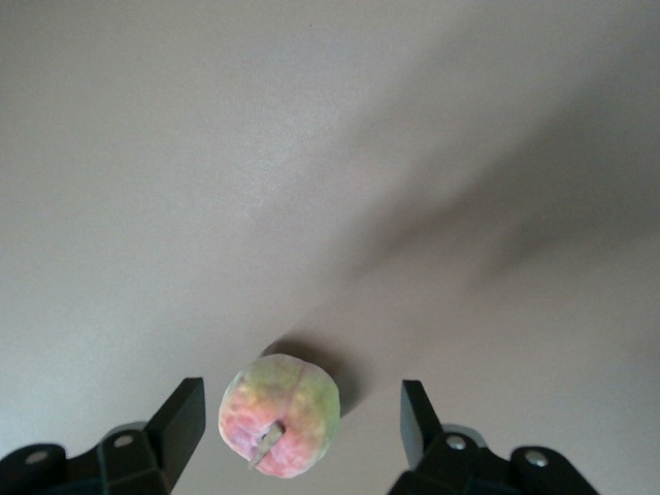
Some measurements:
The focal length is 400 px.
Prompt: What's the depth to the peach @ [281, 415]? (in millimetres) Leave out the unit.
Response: 223

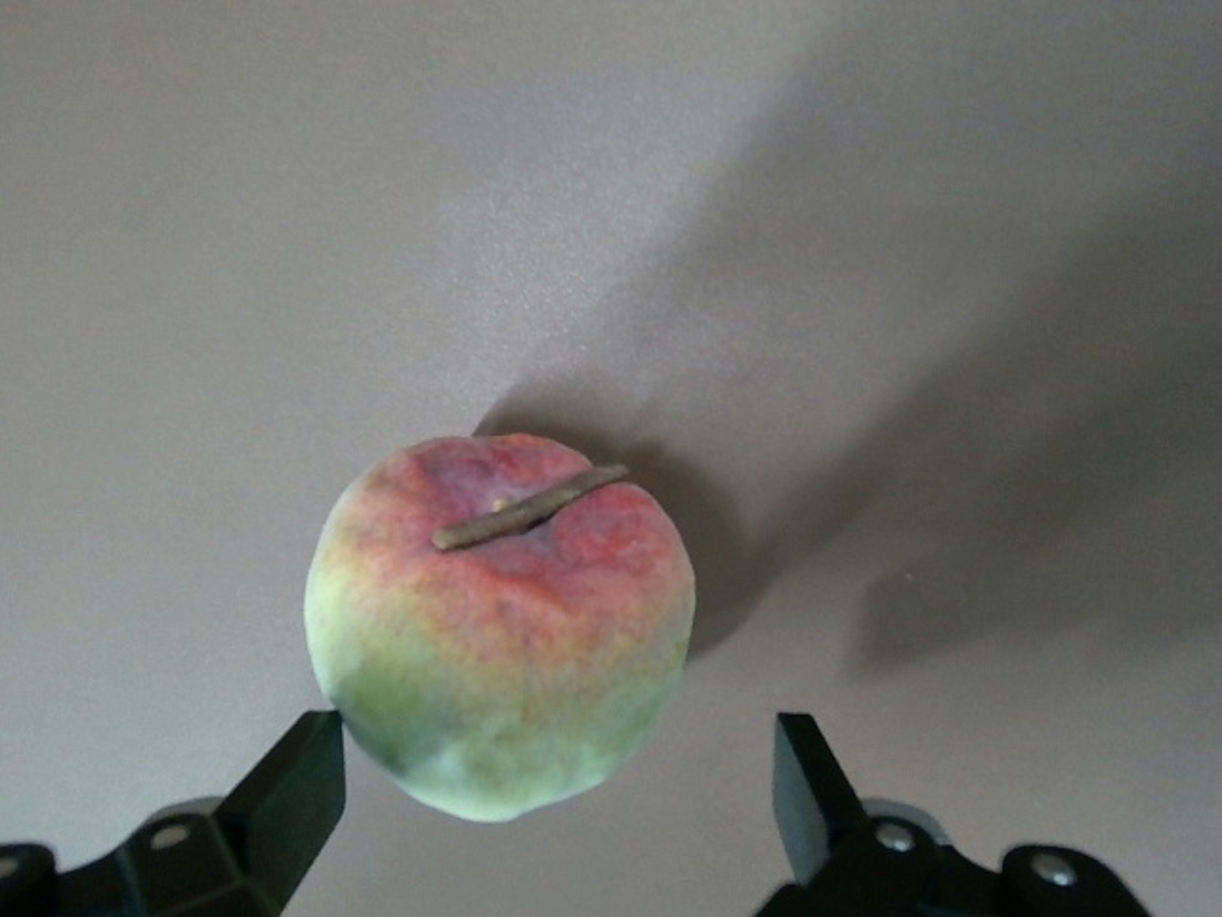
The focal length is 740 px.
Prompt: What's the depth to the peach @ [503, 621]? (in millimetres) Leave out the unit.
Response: 131

